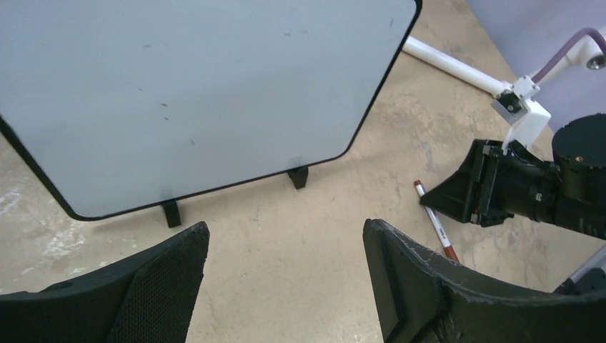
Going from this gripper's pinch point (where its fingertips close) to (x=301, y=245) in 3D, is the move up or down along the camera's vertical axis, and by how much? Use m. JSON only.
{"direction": "down", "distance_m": 0.059}

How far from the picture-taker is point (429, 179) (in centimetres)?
46.3

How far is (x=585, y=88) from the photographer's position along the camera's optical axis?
60.0cm

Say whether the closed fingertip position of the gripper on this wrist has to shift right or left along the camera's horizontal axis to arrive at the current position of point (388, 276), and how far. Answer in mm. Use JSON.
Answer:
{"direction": "right", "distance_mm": 36}

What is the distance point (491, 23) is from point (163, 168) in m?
0.791

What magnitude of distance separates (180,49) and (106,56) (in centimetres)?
4.0

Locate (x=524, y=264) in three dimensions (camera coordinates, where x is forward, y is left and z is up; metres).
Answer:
(0.466, -0.332, -0.139)

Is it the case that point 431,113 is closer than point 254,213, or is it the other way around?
point 254,213

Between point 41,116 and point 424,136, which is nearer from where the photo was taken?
point 41,116

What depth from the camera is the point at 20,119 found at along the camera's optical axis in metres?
0.178

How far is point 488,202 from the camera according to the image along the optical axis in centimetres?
33.2

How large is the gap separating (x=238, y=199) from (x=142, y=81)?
0.185 m

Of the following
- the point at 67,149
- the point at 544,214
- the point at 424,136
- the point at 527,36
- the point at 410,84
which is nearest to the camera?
the point at 67,149

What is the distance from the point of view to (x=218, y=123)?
0.827ft

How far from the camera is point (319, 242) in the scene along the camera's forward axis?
36.7cm

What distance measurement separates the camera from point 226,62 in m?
0.209

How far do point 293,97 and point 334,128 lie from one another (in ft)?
0.276

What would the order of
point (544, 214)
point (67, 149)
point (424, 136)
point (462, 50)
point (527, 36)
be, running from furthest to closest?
point (527, 36) → point (462, 50) → point (424, 136) → point (544, 214) → point (67, 149)

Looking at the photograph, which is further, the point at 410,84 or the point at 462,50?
the point at 462,50

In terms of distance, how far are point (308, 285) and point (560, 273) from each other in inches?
16.87

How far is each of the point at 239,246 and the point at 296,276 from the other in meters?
0.073

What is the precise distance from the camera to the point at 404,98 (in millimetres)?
508

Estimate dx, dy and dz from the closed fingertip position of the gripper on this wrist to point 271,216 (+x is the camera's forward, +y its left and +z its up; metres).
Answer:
(0.211, 0.034, -0.025)

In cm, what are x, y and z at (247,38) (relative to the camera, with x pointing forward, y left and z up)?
(20.2, 4.0, 8.9)

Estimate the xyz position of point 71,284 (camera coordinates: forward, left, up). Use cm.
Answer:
(7.1, 5.5, -2.6)

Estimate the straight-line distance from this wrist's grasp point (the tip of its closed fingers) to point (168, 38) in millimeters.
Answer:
131

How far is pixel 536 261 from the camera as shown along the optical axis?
47.7 centimetres
